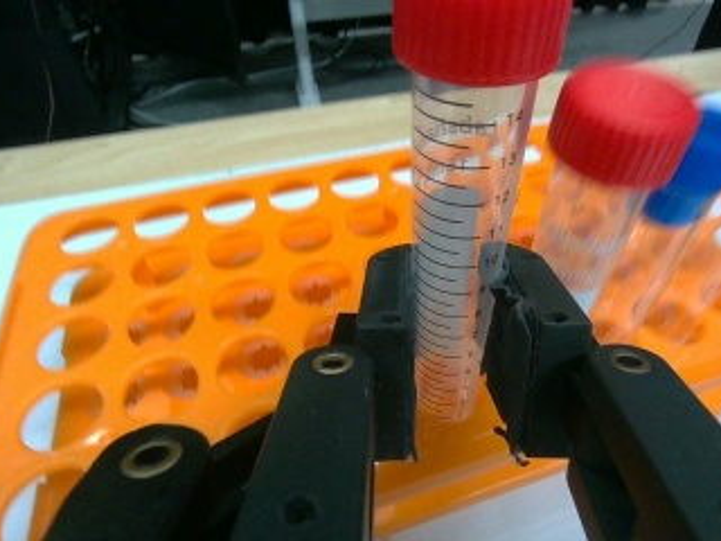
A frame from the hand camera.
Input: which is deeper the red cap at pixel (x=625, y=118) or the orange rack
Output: the orange rack
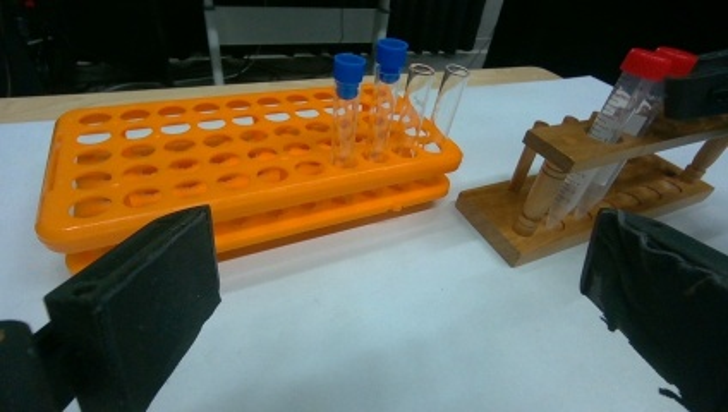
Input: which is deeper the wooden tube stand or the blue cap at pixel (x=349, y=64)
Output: the wooden tube stand
